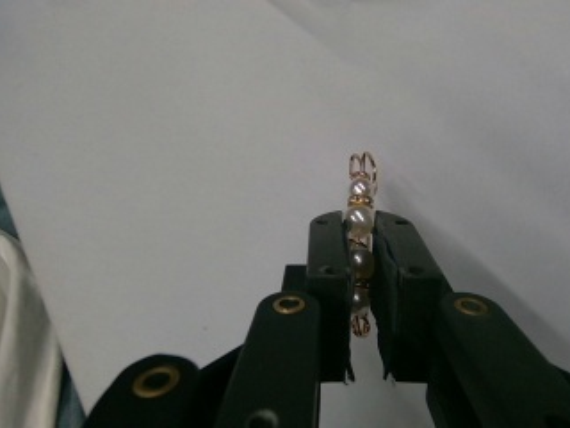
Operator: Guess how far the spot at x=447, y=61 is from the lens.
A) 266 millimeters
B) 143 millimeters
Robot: B)
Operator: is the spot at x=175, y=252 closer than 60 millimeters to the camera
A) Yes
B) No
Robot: B)
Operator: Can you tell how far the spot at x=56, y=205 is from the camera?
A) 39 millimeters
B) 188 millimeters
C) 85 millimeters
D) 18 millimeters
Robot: B)
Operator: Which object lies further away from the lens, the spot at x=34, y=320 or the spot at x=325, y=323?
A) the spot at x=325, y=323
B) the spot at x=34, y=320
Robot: B)
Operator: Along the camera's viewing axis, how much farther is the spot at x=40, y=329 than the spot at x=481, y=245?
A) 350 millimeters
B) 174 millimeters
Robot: B)
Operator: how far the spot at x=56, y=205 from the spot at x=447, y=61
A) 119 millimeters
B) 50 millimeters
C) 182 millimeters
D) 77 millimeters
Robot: C)
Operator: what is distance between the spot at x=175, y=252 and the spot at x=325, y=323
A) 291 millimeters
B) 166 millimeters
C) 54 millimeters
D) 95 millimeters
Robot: D)
